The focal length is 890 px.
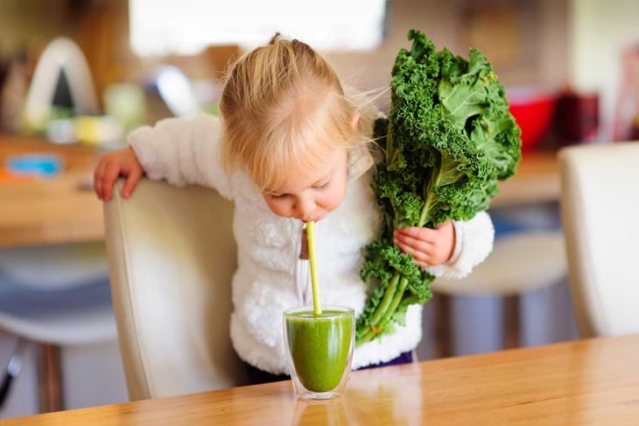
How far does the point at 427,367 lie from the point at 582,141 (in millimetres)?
1837

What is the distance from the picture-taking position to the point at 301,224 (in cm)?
118

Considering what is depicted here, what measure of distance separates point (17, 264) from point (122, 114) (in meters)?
2.32

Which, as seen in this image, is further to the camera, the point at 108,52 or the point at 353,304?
the point at 108,52

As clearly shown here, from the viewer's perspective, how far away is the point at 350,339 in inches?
38.6

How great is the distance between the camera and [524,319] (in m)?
2.66

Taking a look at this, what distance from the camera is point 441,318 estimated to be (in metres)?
2.56

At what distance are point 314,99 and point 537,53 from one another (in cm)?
374

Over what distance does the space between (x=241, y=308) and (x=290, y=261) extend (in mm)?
115

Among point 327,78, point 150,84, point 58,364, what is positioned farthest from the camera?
point 150,84

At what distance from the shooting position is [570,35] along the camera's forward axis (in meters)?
4.42

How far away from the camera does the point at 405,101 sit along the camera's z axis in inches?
38.5

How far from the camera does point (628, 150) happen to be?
4.70ft

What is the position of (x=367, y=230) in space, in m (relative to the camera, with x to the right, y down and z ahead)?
(0.06, 0.02, 1.20)

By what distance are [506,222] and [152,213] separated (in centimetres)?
150

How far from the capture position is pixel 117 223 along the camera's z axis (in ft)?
4.03

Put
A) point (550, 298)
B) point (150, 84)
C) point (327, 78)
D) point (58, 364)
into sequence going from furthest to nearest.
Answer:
point (150, 84)
point (550, 298)
point (58, 364)
point (327, 78)

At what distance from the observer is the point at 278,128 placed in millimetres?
1004

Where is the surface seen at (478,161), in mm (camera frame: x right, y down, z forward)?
(169, -54, 939)

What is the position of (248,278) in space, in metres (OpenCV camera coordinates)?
(-0.10, 0.09, 1.25)

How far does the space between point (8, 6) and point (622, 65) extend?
3467 millimetres

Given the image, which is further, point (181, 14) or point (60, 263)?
point (181, 14)

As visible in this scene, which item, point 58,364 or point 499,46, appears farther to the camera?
point 499,46
